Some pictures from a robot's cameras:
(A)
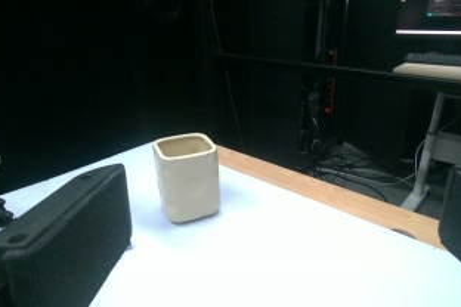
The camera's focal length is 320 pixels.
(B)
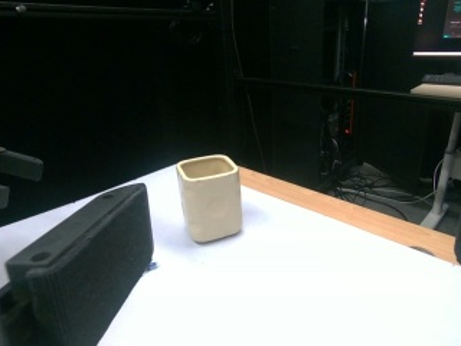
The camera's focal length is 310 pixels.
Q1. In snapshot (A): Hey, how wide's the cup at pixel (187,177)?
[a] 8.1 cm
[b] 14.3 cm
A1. [a]

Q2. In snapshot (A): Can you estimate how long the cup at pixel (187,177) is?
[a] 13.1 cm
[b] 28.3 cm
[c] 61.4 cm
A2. [a]

